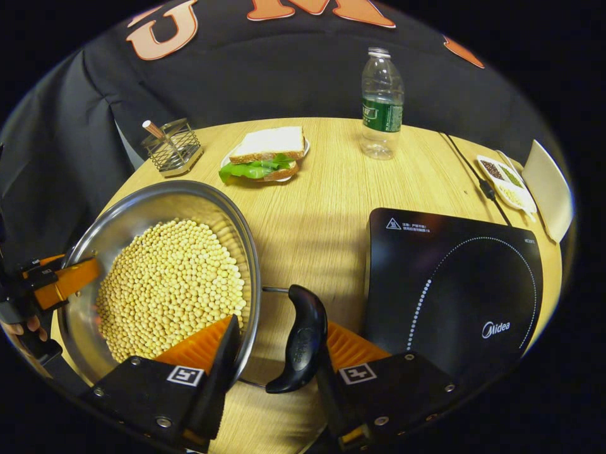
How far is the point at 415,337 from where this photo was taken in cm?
10.7

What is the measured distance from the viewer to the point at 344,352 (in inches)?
3.46

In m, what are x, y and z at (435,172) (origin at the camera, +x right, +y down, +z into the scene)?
(0.234, -0.105, 0.281)

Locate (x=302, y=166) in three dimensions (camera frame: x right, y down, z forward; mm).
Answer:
(2, -110, 313)

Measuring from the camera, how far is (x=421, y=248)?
151 millimetres

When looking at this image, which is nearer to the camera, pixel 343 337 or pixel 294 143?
pixel 343 337

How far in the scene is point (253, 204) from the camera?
0.267 metres

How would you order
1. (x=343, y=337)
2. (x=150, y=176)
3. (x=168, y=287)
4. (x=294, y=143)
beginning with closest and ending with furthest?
(x=343, y=337) < (x=168, y=287) < (x=294, y=143) < (x=150, y=176)

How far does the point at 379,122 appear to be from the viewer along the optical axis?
0.817 ft

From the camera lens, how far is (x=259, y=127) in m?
0.438

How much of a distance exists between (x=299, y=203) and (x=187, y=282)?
17.2 centimetres

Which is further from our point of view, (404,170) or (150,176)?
(150,176)

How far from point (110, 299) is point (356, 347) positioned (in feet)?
0.863

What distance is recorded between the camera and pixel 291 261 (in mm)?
209

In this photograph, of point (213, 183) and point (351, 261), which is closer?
point (351, 261)

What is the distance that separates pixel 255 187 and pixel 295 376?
0.270m

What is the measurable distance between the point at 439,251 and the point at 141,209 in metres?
0.311

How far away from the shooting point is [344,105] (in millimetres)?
426

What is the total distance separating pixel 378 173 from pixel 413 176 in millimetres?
62

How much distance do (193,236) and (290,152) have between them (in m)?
0.177

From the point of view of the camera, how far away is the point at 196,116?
1.617ft

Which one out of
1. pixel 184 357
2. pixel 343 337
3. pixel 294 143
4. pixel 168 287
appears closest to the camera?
pixel 184 357

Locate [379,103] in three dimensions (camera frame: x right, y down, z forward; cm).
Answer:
(11.8, -19.4, 21.9)
